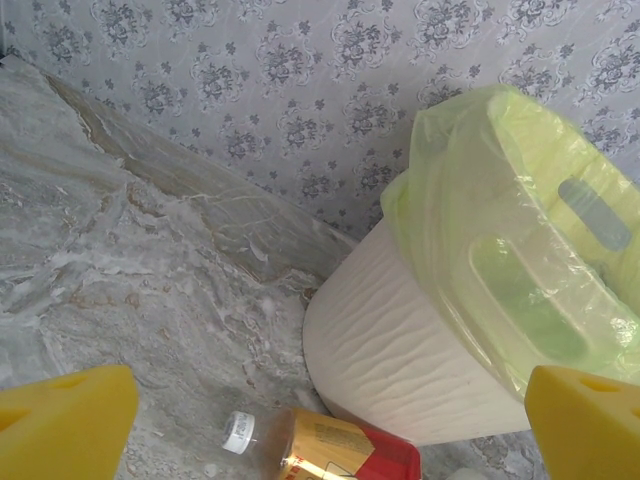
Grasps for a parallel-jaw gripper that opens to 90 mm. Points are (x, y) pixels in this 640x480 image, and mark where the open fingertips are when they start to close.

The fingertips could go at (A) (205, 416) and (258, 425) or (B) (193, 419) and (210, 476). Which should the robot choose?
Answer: A

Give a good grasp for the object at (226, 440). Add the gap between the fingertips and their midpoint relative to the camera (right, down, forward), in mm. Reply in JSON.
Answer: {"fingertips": [[223, 472], [240, 406]], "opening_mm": 54, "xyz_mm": [-79, 170, 335]}

